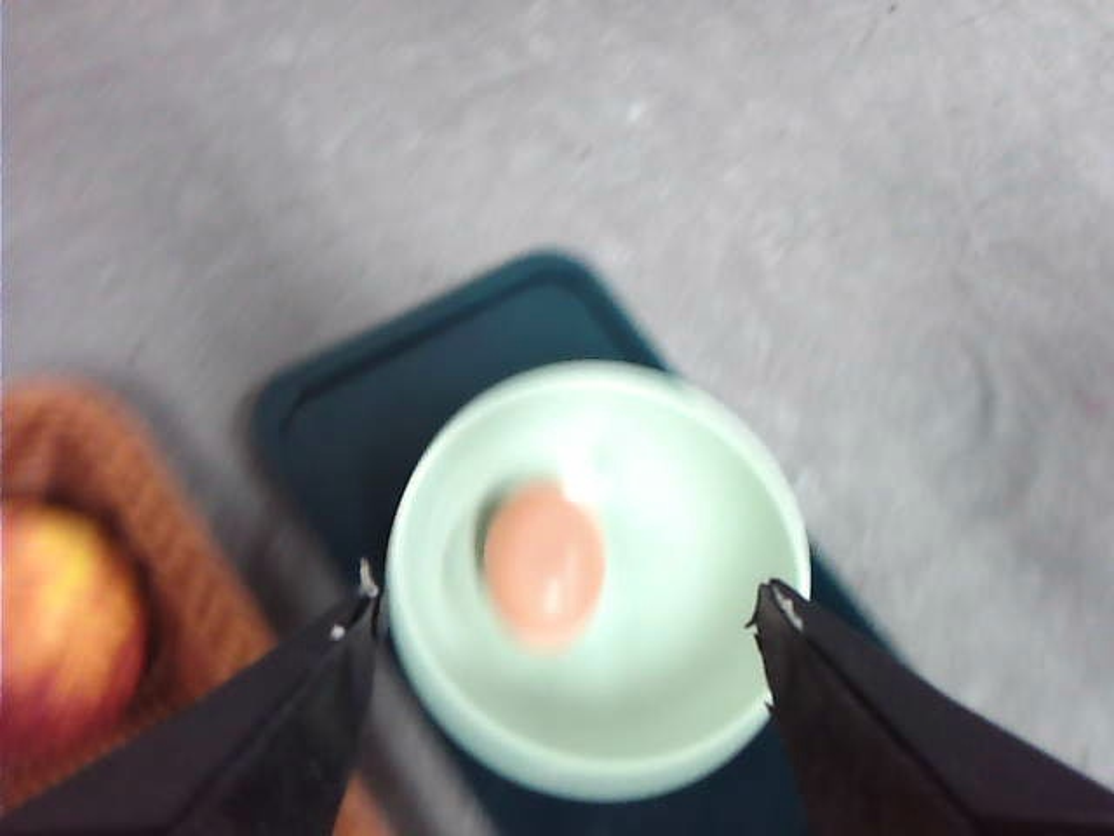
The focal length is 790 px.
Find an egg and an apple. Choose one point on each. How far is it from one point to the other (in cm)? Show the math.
Egg: at (543, 540), depth ≈ 31.2 cm
Apple: at (75, 608), depth ≈ 21.8 cm
Difference in the image plane ≈ 12.4 cm
Depth difference = 31.2 - 21.8 = 9.4 cm
Total distance = √(difference in the image plane² + depth difference²) = √(12.4² + 9.4²) = 15.6 cm
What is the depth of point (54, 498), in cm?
25.4
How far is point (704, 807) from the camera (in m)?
0.29
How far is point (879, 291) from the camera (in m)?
0.39
